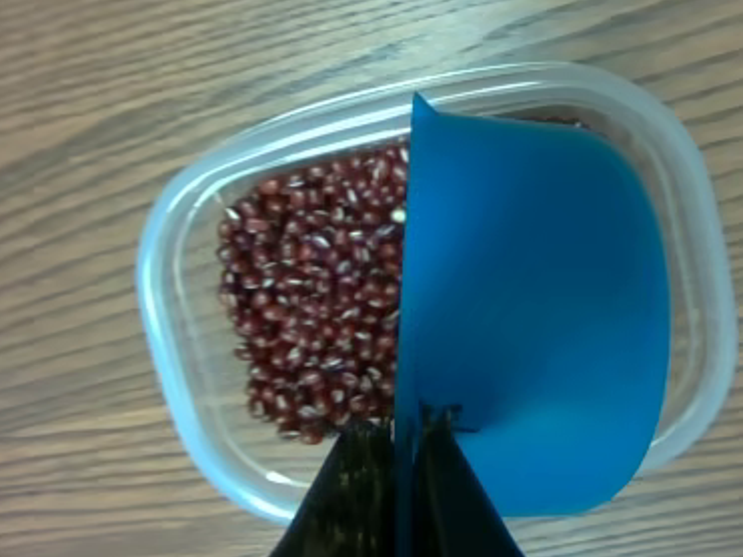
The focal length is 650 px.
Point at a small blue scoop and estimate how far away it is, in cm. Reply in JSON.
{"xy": [535, 307], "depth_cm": 10.2}
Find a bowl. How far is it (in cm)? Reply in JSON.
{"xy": [261, 467], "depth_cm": 19.6}
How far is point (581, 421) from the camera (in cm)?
10.4
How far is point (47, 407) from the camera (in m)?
0.27
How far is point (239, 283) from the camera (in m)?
0.21
